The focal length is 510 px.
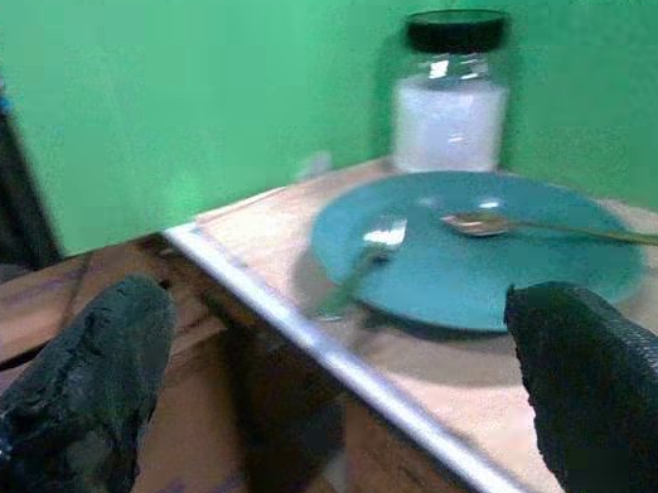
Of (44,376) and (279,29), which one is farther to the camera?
(279,29)

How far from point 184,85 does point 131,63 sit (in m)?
0.04

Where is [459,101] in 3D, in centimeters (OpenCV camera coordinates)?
(11.8, -13.1, 47.0)

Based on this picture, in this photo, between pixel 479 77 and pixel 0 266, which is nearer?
pixel 479 77

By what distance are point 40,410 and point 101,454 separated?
0.037 feet

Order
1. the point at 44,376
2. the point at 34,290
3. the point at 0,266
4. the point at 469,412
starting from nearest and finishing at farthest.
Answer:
the point at 44,376 → the point at 469,412 → the point at 34,290 → the point at 0,266

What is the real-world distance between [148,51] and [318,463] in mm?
795

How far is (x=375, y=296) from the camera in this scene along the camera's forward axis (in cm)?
33.2

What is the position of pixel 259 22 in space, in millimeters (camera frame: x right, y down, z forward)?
(-61, -194, 443)

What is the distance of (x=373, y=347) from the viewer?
312 mm

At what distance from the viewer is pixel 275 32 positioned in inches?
17.86

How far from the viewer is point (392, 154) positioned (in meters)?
0.55

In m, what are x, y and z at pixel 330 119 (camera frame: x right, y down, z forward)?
(0.001, -0.127, 0.515)

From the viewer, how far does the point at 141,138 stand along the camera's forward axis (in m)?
0.42

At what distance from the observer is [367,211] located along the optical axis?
429 mm

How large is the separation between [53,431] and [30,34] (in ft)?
1.28

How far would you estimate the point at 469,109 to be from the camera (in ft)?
1.55

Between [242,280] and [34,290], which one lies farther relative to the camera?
[34,290]

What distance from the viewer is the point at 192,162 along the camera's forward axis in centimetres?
45.7

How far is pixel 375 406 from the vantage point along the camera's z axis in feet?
0.90

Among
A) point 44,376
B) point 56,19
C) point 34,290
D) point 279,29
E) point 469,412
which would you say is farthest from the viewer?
point 34,290

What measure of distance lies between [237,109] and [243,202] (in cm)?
8.7
